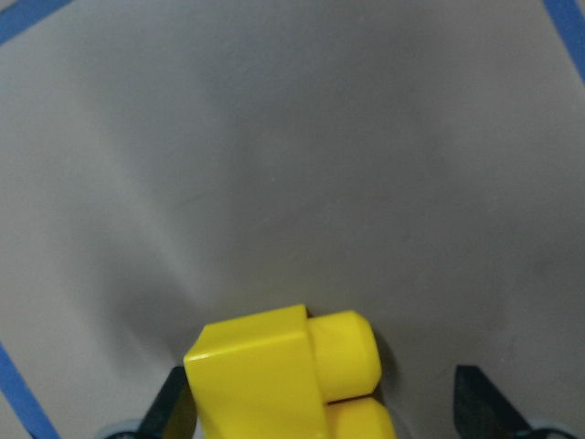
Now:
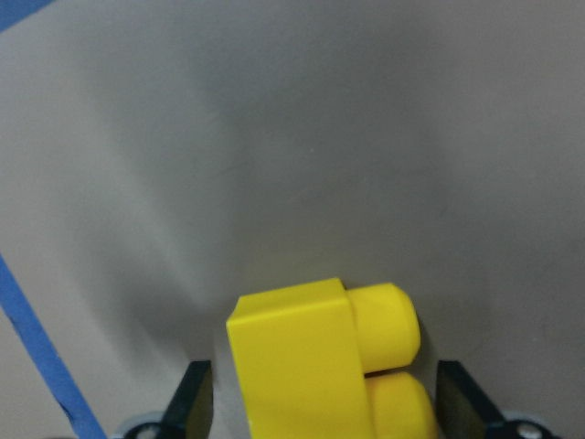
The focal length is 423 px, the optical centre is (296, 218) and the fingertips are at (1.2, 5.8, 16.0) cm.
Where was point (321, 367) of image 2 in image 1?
[279, 398]
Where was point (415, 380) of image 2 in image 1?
[380, 406]
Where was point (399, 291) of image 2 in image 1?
[360, 319]
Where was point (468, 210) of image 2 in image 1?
[432, 234]
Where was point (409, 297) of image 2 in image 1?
[369, 325]
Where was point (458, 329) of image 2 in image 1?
[424, 352]
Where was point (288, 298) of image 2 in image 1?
[250, 328]
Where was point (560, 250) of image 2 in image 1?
[526, 271]
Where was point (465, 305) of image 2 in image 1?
[431, 329]
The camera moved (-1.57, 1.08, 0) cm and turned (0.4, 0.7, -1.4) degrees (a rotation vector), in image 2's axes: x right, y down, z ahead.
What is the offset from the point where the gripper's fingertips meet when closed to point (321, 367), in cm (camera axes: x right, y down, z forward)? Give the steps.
Same point in image 1: (279, 398)
Lens distortion: small
With the camera's turn undone = (279, 398) rotated by (-0.4, -0.7, 1.4) degrees = (269, 401)
Disparity in x = 269 - 321 = -52 px
Pixels from centre = 269 - 296 = -27 px
Depth = (focal length × move right - pixels from centre × move ahead) / disparity = (423 × (-1.57) - (-27) × 0) / (-52) = (-664.11 - 0) / (-52) = -664.11 / (-52) = 12.8 cm
Right of the camera = (x - centre x) × depth / focal length = (321 - 296) × 12.8 / 423 = 0.8 cm
Down from the camera = (y - centre y) × depth / focal length = (367 - 218) × 12.8 / 423 = 4.5 cm
Offset = (right, down, depth) - fingertips = (0.8, 4.5, 12.8) - (1.2, 5.8, 16.0) = (-0.4, -1.3, -3.2) cm
Between the fingers? maybe
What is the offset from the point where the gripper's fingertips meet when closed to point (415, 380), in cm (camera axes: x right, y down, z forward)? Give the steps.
Same point in image 1: (380, 406)
Lens distortion: small
With the camera's turn undone = (380, 406) rotated by (-0.4, -0.7, 1.4) degrees = (370, 411)
Disparity in x = 370 - 415 = -45 px
Pixels from centre = 370 - 296 = 74 px
Depth = (focal length × move right - pixels from centre × move ahead) / disparity = (423 × (-1.57) - 74 × 0) / (-45) = (-664.11 - 0) / (-45) = -664.11 / (-45) = 14.8 cm
Right of the camera = (x - centre x) × depth / focal length = (415 - 296) × 14.8 / 423 = 4.2 cm
Down from the camera = (y - centre y) × depth / focal length = (380 - 218) × 14.8 / 423 = 5.7 cm
Offset = (right, down, depth) - fingertips = (4.2, 5.7, 14.8) - (1.2, 5.8, 16.0) = (3.0, -0.1, -1.2) cm
Between the fingers? maybe
